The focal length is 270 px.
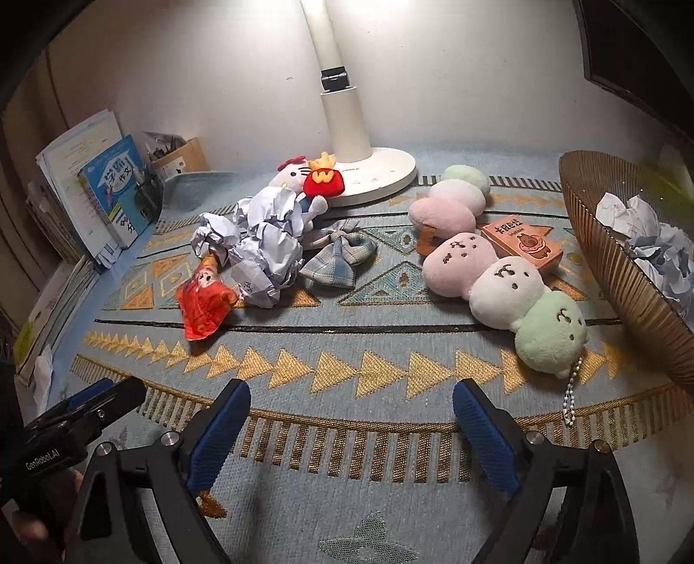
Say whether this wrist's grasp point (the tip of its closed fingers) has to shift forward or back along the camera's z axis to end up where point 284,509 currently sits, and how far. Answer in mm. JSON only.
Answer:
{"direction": "back", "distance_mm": 28}

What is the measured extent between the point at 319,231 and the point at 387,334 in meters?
0.10

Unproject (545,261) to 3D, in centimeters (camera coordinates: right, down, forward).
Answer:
(12.8, -3.0, 13.9)

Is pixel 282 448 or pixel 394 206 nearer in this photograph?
pixel 282 448

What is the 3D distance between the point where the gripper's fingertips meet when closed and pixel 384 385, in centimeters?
1.9

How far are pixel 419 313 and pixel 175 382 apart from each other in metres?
0.18

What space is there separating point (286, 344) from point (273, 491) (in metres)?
0.09

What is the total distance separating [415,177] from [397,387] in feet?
0.81

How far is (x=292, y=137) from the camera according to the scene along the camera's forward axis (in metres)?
0.35

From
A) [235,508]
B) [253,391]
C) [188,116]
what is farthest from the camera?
[188,116]

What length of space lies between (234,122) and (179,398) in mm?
410

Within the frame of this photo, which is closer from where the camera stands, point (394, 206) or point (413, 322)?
point (413, 322)

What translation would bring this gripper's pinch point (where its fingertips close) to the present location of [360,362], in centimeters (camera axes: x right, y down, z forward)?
(0.5, -0.6, 1.8)

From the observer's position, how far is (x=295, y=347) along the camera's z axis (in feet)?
0.54

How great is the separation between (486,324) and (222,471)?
17.0 cm

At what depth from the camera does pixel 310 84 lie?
27.8 centimetres

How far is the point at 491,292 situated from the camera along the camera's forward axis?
128 mm

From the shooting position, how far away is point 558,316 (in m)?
0.10

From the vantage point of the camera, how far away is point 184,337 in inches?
7.48

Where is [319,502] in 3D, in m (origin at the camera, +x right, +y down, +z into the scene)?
(-0.014, 0.092, 0.102)

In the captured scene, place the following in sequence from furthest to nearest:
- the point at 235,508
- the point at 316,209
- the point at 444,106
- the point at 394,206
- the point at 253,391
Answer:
the point at 444,106, the point at 394,206, the point at 316,209, the point at 253,391, the point at 235,508

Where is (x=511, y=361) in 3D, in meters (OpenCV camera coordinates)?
(0.089, 0.029, 0.127)

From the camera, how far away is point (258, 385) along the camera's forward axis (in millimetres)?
150

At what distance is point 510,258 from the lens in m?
0.14

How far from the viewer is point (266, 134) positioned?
1.134 ft

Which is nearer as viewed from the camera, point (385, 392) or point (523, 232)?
point (385, 392)

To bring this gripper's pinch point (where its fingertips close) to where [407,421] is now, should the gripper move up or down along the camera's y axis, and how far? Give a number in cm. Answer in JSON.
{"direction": "down", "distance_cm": 1.9}
